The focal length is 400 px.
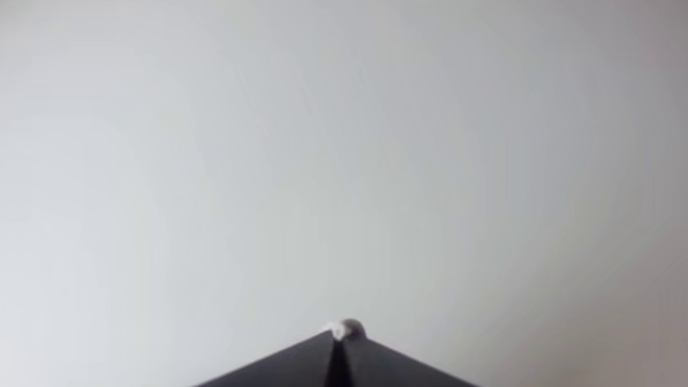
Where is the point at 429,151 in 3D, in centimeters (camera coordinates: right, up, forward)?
(8.1, 4.1, 37.1)

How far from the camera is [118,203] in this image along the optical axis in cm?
37.1

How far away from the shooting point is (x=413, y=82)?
0.377 m

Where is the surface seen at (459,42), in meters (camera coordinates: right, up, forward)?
(0.118, 0.159, 0.381)

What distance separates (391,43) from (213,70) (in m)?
0.181

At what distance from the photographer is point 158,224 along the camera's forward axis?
14.52 inches

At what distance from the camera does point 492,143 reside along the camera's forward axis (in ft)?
1.219

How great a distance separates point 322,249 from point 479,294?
15.8 cm

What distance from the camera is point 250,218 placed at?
1.208 ft

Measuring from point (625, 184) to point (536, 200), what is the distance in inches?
4.95

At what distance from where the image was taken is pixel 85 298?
0.364 m

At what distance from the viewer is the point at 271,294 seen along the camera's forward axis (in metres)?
0.362

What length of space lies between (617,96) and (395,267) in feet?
1.086

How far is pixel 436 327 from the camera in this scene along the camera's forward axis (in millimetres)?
358

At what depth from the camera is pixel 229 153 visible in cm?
37.3

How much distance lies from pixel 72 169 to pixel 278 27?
0.277 metres

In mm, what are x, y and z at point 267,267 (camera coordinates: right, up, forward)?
(-71, -69, 364)

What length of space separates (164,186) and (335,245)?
18.2 centimetres
